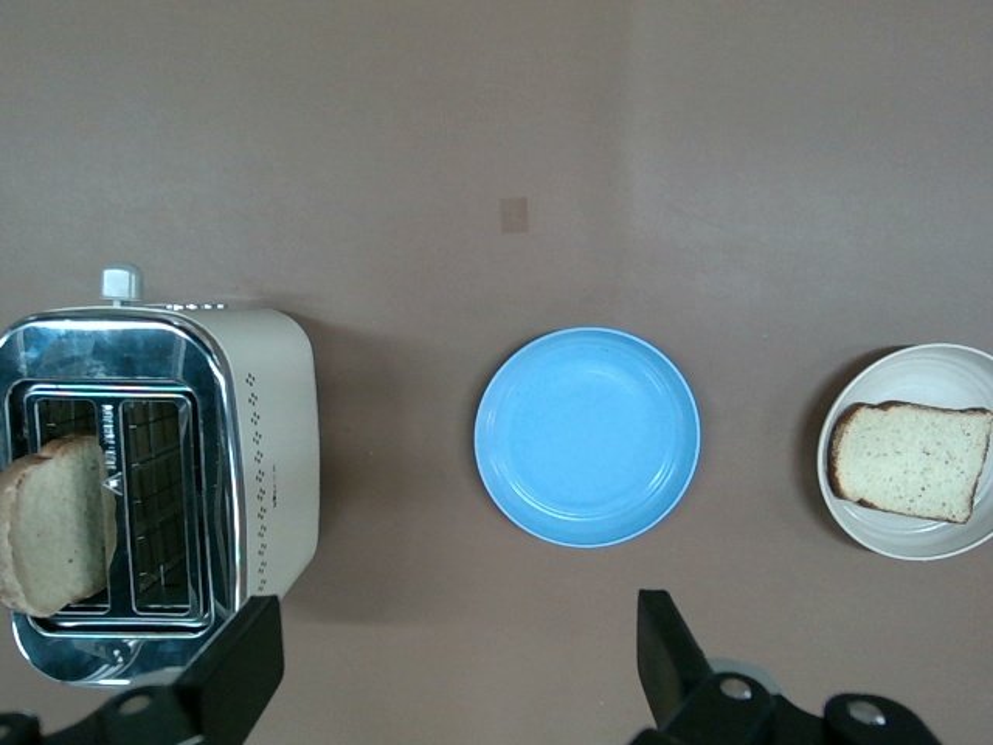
Which side should I shove the toaster from, right or left, so it slides out of the frame across the more distant side edge?

left

Would lifting the toaster straight up in the picture leave it on the right side of the image?

no

